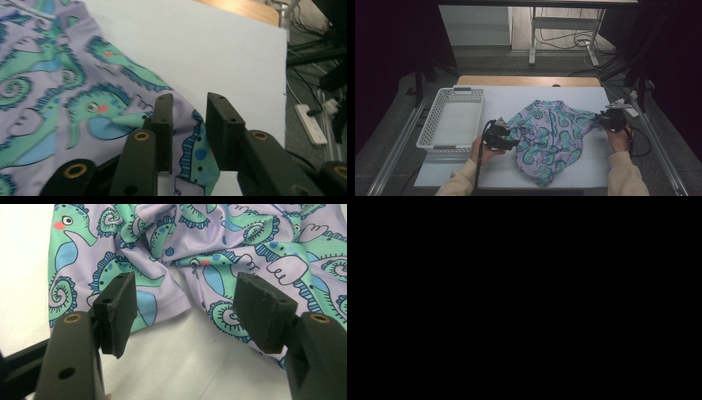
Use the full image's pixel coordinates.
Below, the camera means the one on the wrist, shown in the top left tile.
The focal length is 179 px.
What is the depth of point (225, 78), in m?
0.196
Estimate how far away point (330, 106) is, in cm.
86.8
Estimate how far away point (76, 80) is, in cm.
16.8
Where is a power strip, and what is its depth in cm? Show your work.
Pixel: (311, 122)
Endpoints: (300, 103), (320, 144)
Span in the image = √((320 − 300)² + (144 − 103)²) = 46 px
Actual span ≈ 20.2 cm
Distance from the camera = focal length × actual span / span in the image = 179 × 20.2 / 46 = 78.6 cm
